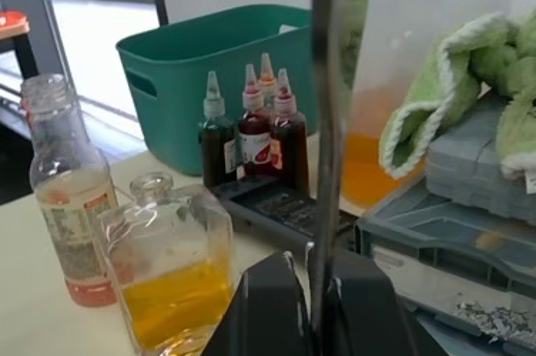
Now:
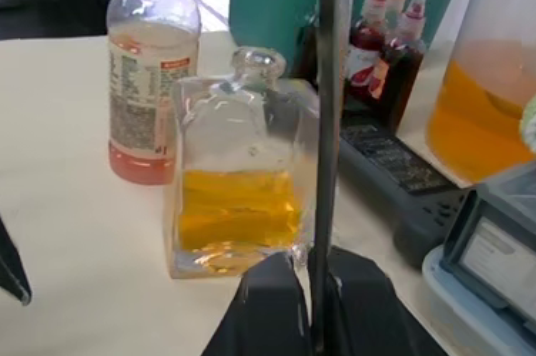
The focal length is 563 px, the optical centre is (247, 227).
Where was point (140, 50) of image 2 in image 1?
[66, 199]
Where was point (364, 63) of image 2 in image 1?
[260, 145]
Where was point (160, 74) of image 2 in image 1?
[86, 214]
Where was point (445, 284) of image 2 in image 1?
hidden
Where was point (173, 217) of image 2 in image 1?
[126, 325]
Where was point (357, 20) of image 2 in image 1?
[243, 113]
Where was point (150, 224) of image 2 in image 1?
[116, 337]
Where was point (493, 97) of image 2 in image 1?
[370, 139]
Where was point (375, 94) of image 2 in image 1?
[278, 166]
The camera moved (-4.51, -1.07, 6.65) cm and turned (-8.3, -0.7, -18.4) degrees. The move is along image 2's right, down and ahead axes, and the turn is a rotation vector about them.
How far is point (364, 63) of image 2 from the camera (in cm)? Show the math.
In image 1: (260, 145)
Lens distortion: small
Corrected for the turn = (260, 145) rotated by (8.3, 0.7, 18.4) degrees = (307, 70)
Disparity in x = 307 − 364 = -57 px
Pixels from centre = 307 − 247 = 60 px
Depth = (focal length × move right − pixels from centre × move ahead) ÷ disparity = (563 × (-4.51) − 60 × 6.65) ÷ (-57) = (-2539.13 − 399) ÷ (-57) = -2938.13 ÷ (-57) = 51.5 cm
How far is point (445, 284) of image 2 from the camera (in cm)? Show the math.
In image 1: hidden, so can't triangulate
Depth ≈ 34.8 cm
